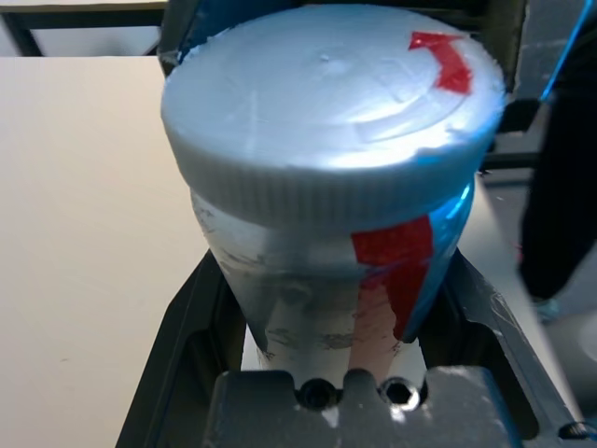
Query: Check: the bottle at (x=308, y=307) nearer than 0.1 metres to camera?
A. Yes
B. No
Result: A. Yes
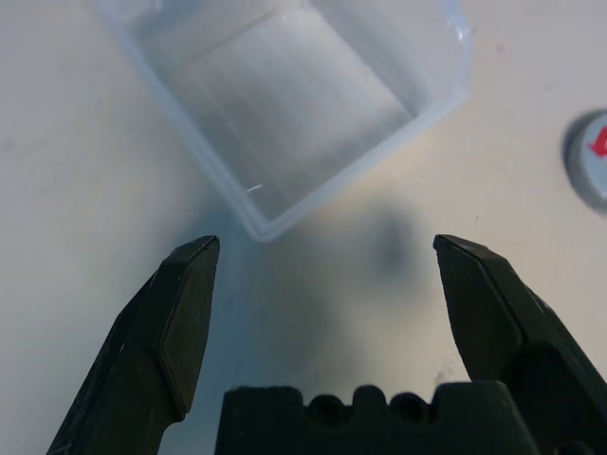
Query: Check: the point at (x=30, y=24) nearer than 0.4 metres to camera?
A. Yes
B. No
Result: A. Yes
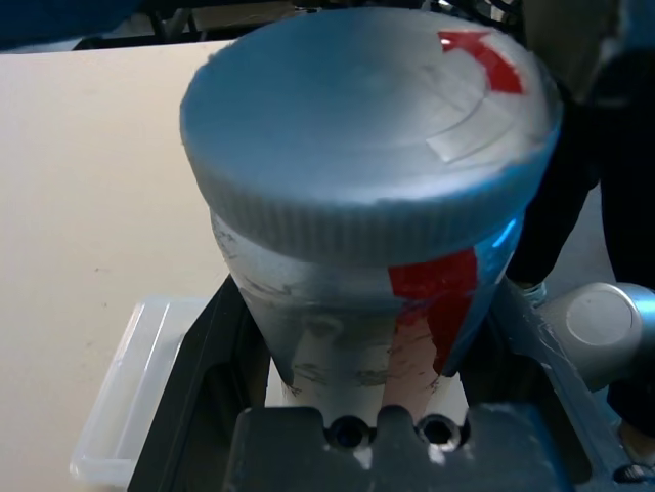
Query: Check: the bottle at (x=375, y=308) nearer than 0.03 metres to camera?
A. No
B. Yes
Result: A. No
